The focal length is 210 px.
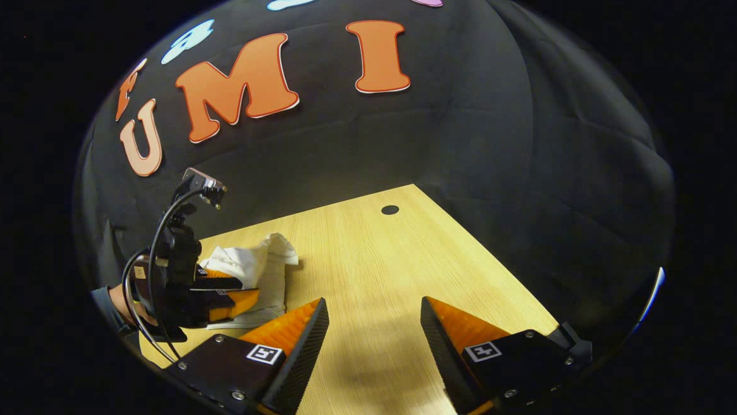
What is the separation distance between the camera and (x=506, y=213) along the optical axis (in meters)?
0.604

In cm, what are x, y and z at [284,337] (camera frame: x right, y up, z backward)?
(-4.8, -8.2, -8.5)

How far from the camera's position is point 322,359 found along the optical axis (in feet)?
0.776

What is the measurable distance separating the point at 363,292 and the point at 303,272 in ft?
0.528

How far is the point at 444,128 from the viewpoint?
0.606 meters

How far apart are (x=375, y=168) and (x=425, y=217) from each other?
0.248 m

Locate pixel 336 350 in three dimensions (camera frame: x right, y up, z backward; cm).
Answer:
(-5.4, -26.4, -25.3)

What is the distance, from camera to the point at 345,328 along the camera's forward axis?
29.2cm

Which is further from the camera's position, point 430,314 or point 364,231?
point 364,231

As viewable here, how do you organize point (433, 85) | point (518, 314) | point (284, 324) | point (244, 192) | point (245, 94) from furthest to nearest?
1. point (244, 192)
2. point (433, 85)
3. point (245, 94)
4. point (518, 314)
5. point (284, 324)

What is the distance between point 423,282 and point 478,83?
2.154 feet

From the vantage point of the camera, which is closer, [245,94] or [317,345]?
[317,345]

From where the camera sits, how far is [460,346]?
0.072m

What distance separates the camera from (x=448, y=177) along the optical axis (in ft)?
2.414

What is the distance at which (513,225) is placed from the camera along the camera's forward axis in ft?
1.965

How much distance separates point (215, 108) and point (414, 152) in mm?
649

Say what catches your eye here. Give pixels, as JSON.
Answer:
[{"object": "trousers", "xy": [254, 266]}]

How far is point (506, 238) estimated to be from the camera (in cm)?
64.1
